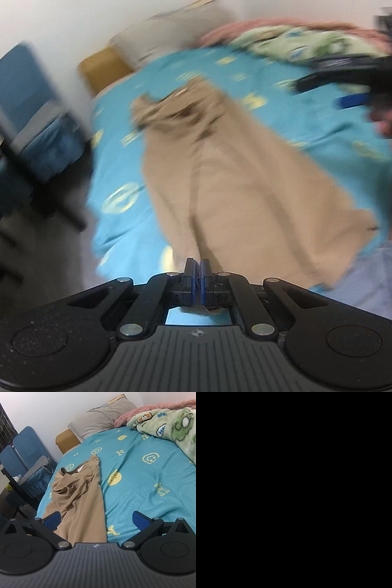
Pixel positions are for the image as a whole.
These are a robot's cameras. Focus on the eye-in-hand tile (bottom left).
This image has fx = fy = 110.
The estimated depth of the shirt located at (83, 497) from the camera is 37.2 centimetres.
The depth of point (75, 442) is 106.8 centimetres.
A string stretched from the grey pillow located at (102, 417) to the blue chair located at (25, 449) would measure 105.2 centimetres.
For the pink fleece located at (137, 411) versus the sheet located at (147, 482), the deeper object is the pink fleece.
Along the camera's viewing axis, the grey pillow located at (102, 417) is 87.7 centimetres out.
From where the picture was taken, point (142, 471) is about 36.5 centimetres away.
Looking through the camera, the blue chair located at (25, 449) is about 118.6 centimetres away.
Comparing the green printed blanket located at (185, 431) with the dark table located at (10, 482), the nearer to the camera is the green printed blanket.
